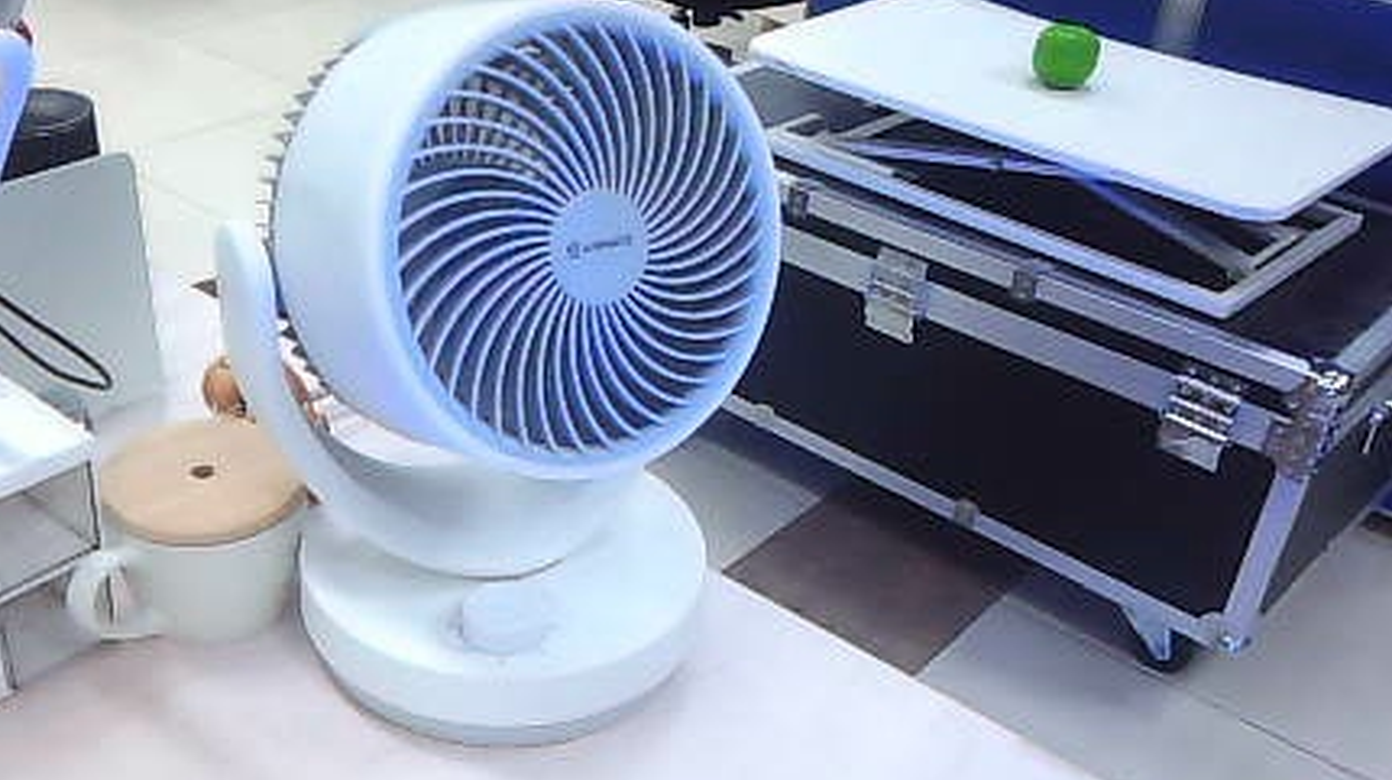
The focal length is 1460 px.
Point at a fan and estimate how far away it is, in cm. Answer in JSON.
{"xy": [526, 250], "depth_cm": 58.1}
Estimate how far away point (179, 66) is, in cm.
365.3
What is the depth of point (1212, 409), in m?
1.655
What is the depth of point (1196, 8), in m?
2.035
